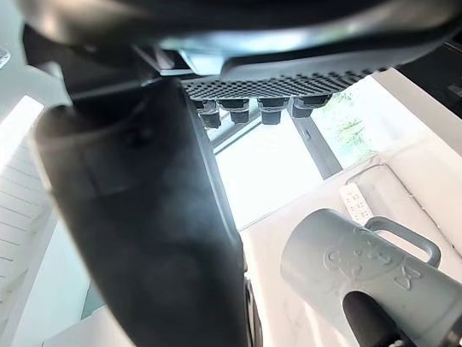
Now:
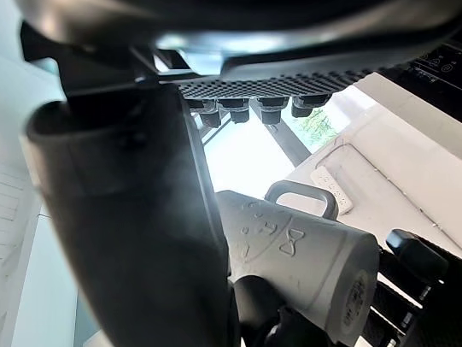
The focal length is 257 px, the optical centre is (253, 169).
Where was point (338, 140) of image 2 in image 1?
[375, 159]
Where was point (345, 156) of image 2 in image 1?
[379, 177]
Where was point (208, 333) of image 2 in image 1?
on the gripper
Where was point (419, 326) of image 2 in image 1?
out of view
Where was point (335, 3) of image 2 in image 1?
on the gripper
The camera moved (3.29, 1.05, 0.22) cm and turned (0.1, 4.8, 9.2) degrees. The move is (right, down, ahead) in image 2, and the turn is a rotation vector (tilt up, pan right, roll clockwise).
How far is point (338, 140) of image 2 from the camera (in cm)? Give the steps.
Same point in image 1: (375, 159)
Lens distortion: small
With the camera's turn undone = (375, 159) rotated by (-0.1, -4.8, -9.2) degrees = (347, 143)
Disparity in x = 347 - 338 = 9 px, too small to triangulate
Depth ~ 113.4 cm
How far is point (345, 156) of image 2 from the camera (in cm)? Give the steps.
Same point in image 1: (379, 177)
Lens distortion: small
With the camera's turn undone = (379, 177) rotated by (-0.1, -4.8, -9.2) degrees = (353, 159)
Disparity in x = 353 - 345 = 8 px, too small to triangulate
Depth ~ 108.1 cm
